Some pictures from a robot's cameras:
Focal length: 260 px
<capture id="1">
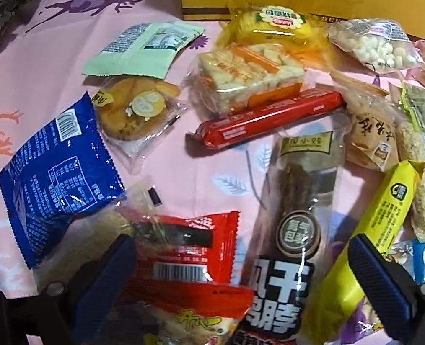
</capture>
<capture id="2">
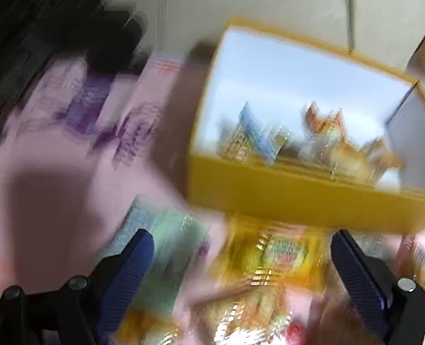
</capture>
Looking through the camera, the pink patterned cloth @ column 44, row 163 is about 29.2 cm away.
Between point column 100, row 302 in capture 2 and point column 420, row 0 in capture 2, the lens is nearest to point column 100, row 302 in capture 2.
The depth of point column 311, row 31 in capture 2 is 36.4 cm.
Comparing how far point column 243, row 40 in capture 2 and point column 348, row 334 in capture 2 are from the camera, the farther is point column 243, row 40 in capture 2.
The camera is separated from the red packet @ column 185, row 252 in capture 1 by 14.1 cm.
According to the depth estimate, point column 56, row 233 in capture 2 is 24.9 cm from the camera.
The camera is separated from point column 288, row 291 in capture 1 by 11.8 cm.
